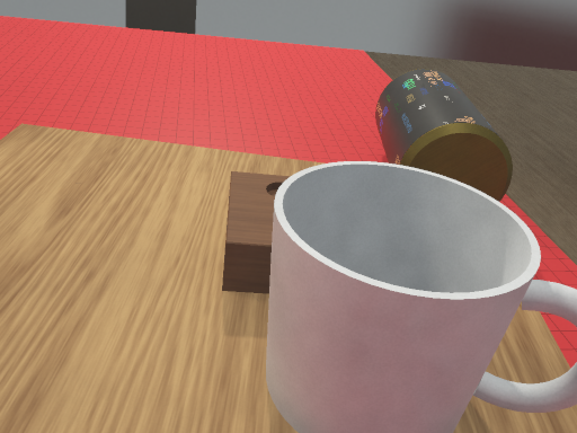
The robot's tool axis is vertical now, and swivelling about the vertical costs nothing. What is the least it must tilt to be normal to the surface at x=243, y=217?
~0 deg
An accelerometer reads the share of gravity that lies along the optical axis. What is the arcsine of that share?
~29 deg
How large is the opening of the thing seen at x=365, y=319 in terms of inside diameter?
~8 cm
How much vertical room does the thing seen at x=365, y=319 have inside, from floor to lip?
~7 cm
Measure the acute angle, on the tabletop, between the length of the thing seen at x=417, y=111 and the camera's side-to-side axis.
~89 deg
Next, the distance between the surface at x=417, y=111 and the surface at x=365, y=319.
~22 cm
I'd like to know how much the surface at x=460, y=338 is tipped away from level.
~86 deg
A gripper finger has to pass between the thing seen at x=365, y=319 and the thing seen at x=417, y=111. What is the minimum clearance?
~9 cm
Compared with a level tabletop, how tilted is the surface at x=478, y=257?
~86 deg
